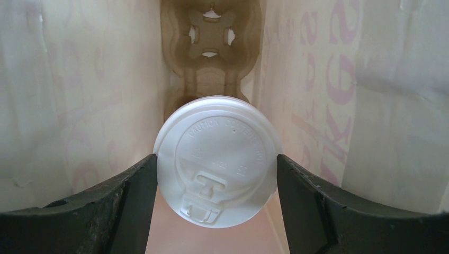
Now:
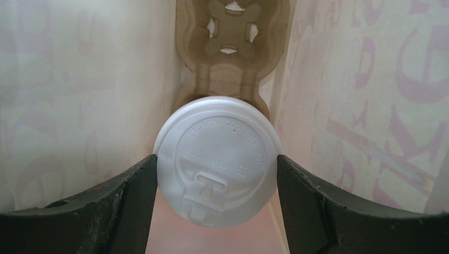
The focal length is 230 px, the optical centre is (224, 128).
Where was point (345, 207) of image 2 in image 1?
on the gripper
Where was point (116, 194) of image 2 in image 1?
on the gripper
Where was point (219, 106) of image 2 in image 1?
moved
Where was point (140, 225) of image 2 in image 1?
on the gripper
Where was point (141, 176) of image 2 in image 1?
on the gripper
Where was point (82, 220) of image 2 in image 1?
on the gripper
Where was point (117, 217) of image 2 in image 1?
on the gripper
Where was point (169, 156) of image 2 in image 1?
moved
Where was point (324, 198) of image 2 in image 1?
on the gripper
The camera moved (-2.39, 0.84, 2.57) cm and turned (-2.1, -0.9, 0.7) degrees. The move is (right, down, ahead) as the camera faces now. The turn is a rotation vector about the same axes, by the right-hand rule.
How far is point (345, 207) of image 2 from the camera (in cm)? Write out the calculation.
Match in image 1: it moves with the camera, so can't triangulate
Estimated depth ≈ 7.0 cm
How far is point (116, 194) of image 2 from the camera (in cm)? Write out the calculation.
Match in image 1: it moves with the camera, so can't triangulate
Estimated depth ≈ 8.5 cm
